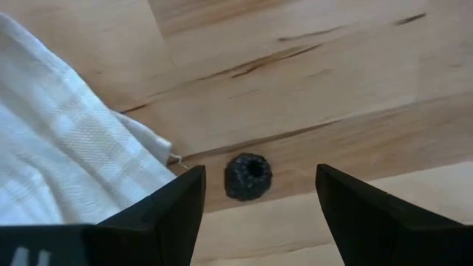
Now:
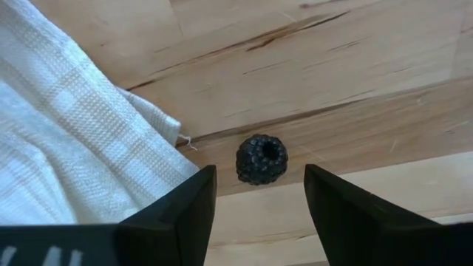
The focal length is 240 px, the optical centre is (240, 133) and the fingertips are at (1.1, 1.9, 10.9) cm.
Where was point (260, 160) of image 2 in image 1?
[245, 178]
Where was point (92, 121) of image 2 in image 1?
[88, 143]
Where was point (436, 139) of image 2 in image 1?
[410, 155]
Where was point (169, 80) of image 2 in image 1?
[161, 104]
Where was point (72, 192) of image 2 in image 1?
[68, 210]
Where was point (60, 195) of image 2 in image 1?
[56, 213]
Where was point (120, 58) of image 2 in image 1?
[116, 85]
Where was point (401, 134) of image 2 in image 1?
[378, 151]
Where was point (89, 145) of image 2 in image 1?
[84, 165]
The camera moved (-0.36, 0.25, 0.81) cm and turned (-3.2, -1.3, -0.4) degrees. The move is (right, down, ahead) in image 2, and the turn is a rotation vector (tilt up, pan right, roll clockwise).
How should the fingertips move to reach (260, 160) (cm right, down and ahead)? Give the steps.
Same point in image 1: (245, 178)
Lens distortion: small, but the parallax is too slight for a reliable depth
Depth: about 10.3 cm
Right of the camera = (x - centre x) * depth / focal length = (260 - 240) * 10.3 / 240 = 0.9 cm
Down from the camera = (y - centre y) * depth / focal length = (160 - 133) * 10.3 / 240 = 1.2 cm
From the fingertips = (right, down, depth) - fingertips = (0.9, 1.2, 10.3) - (1.1, 1.9, 10.9) = (-0.2, -0.7, -0.6) cm
Between the fingers? yes
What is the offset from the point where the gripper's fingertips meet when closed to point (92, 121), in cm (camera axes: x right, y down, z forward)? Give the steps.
Same point in image 1: (88, 143)
Lens distortion: small
Corrected for the turn = (88, 143) rotated by (3.2, 1.3, 0.4) degrees = (96, 129)
Parallax in y = 129 - 121 = 8 px, too small to triangulate
Depth: about 9.1 cm
Right of the camera = (x - centre x) * depth / focal length = (92 - 240) * 9.1 / 240 = -5.6 cm
Down from the camera = (y - centre y) * depth / focal length = (121 - 133) * 9.1 / 240 = -0.5 cm
From the fingertips = (right, down, depth) - fingertips = (-5.6, -0.5, 9.1) - (1.1, 1.9, 10.9) = (-6.7, -2.4, -1.8) cm
Between the fingers? no
